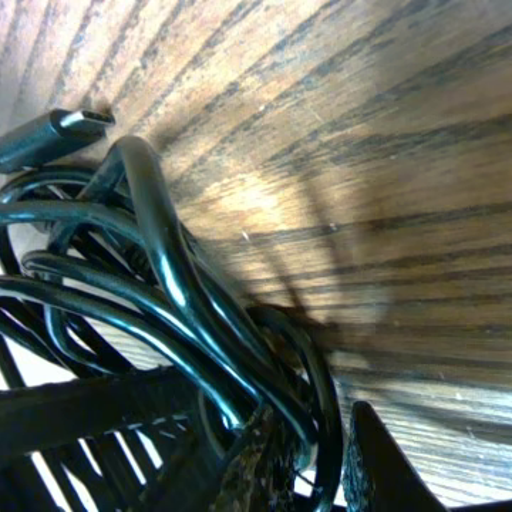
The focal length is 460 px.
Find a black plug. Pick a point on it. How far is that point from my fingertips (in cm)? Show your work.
Where the fingertips would meet: pixel (324, 423), depth ~ 9.5 cm
Black plug: pixel (63, 130), depth ~ 10.5 cm
Forward = object depth - fingertip depth = 10.5 - 9.5 = 1.0 cm
Right of the fingertips ~ -6.0 cm
Down from the fingertips ~ -6.3 cm
Straight-line distance = sqrt(forward**2 + right**2 + down**2) = sqrt(1.0**2 + (-6.0)**2 + (-6.3)**2) = 8.8 cm
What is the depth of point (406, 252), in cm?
7.7
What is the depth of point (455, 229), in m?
0.069
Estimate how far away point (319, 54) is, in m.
0.065
